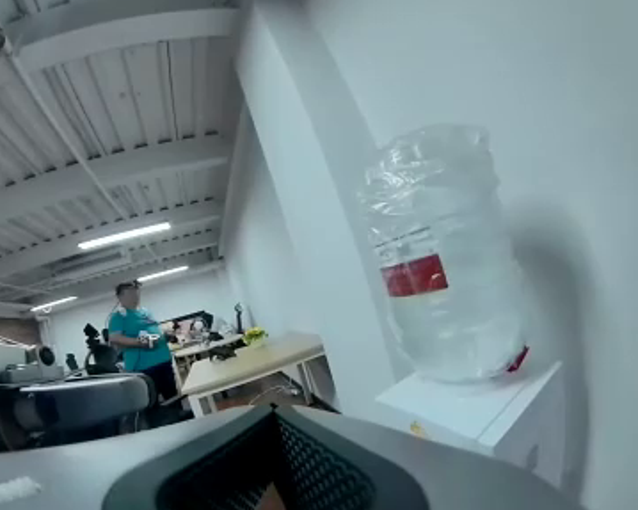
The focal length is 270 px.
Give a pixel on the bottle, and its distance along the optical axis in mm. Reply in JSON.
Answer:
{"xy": [443, 256], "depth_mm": 437}

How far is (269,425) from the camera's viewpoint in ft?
0.294

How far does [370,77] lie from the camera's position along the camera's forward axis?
39.13 inches

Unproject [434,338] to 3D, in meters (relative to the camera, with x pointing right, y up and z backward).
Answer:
(0.218, -0.152, -0.475)

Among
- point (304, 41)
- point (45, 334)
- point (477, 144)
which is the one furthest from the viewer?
point (45, 334)

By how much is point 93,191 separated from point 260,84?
2.311m

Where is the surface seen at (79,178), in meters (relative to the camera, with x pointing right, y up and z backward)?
(-2.459, 0.869, -2.134)

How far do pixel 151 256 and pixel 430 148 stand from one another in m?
4.919

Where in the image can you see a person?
(139, 334)

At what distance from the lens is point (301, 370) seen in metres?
2.584

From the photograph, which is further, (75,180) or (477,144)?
(75,180)

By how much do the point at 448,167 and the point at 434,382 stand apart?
17.38 inches

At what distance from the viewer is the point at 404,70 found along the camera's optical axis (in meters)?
0.856

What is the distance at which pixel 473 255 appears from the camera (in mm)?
420

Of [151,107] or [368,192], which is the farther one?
[151,107]

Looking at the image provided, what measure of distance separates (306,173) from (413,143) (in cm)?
69.9

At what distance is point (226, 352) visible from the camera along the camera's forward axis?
2153 mm

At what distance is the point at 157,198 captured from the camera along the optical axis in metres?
3.511

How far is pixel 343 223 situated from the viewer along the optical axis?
3.105 feet
